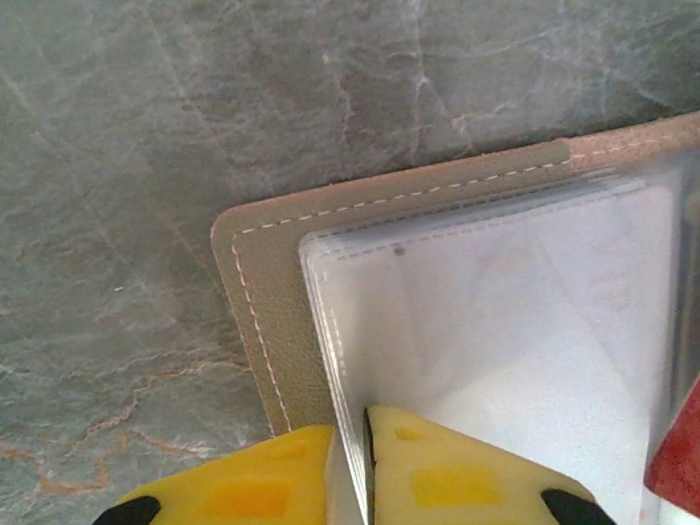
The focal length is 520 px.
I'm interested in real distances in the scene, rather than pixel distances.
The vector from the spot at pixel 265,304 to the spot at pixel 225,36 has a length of 4 centimeters.
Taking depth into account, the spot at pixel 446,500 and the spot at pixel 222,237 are 5 centimeters apart.
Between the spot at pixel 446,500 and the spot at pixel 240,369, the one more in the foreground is the spot at pixel 446,500.
